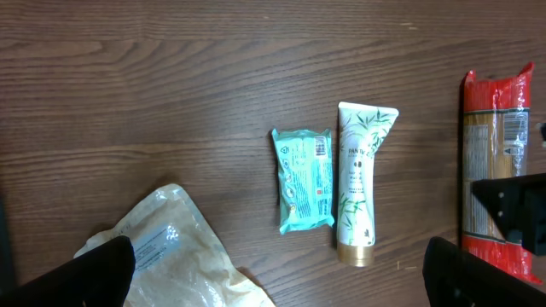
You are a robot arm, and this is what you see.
Out of the point at [481, 188] and the point at [517, 211], closest to the camera is the point at [517, 211].
The range from the camera to the point at [487, 206] is 12 inches.
From where the picture was taken, the point at [99, 126] is about 13 inches away.
